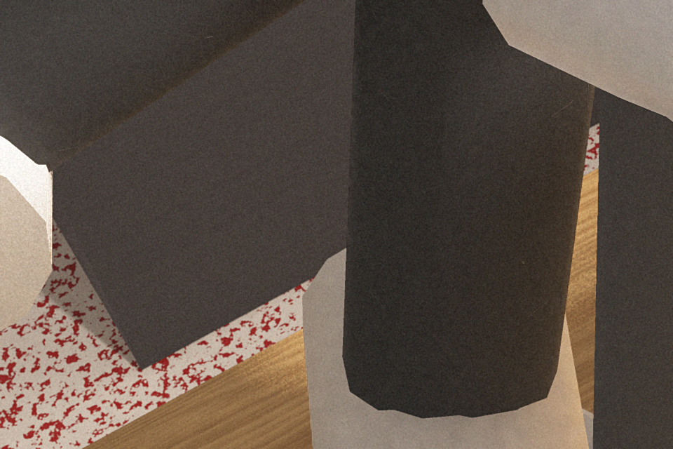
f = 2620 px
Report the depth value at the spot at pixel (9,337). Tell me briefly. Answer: 2.13 metres.
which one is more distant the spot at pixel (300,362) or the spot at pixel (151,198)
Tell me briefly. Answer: The spot at pixel (151,198).
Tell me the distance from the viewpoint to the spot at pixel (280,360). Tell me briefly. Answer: 1.24 metres, roughly.
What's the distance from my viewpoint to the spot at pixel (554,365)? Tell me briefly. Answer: Maybe 1.01 metres.
